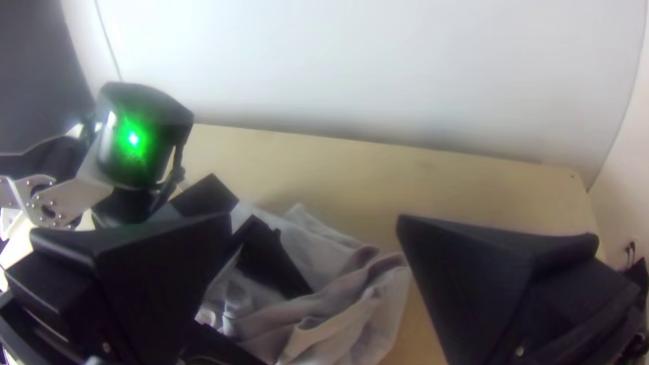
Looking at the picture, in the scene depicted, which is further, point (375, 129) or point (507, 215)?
point (375, 129)

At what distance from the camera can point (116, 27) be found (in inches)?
28.18

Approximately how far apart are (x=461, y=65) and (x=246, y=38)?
0.53 m

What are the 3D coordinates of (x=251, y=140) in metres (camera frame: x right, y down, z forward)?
(-0.142, -0.080, 0.502)

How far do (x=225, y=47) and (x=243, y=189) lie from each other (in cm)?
47.4

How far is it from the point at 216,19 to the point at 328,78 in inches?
13.91

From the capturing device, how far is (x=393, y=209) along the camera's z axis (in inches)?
13.77

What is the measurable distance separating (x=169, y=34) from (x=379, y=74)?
2.216 feet

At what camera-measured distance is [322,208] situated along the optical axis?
1.199 feet

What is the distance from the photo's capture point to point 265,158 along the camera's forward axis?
45.5 cm

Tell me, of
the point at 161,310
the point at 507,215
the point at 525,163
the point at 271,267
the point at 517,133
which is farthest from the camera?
the point at 517,133

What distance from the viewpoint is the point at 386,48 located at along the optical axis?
512 mm

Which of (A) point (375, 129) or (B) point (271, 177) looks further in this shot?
(A) point (375, 129)

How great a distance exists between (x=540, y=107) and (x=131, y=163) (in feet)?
2.33

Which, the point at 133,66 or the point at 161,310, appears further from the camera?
the point at 133,66

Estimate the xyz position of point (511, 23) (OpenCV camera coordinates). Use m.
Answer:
(0.375, -0.298, 0.367)

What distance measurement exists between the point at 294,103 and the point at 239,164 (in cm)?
32.0

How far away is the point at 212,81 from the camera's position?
748mm

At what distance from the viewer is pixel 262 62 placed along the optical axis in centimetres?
64.6

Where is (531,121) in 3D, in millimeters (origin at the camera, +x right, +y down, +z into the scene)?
(494, -128, 490)

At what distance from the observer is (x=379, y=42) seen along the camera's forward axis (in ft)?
1.67

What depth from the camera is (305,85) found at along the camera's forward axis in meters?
0.66

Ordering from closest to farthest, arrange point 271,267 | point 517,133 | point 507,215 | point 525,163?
1. point 271,267
2. point 507,215
3. point 525,163
4. point 517,133
